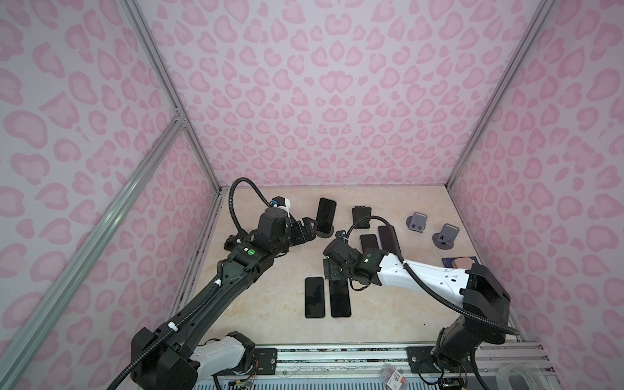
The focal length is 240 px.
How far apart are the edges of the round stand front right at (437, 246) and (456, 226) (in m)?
0.108
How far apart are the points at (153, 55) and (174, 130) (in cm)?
22.9
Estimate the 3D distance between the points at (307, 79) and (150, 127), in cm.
55.4
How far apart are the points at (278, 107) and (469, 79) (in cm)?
71.0
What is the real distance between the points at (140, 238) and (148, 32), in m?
0.630
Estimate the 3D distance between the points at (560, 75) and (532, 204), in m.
0.385
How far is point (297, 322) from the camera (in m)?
0.825
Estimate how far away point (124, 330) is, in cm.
69.3
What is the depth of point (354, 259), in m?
0.632
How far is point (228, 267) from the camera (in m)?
0.509
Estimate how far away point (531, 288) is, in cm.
82.1
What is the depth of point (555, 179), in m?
0.725
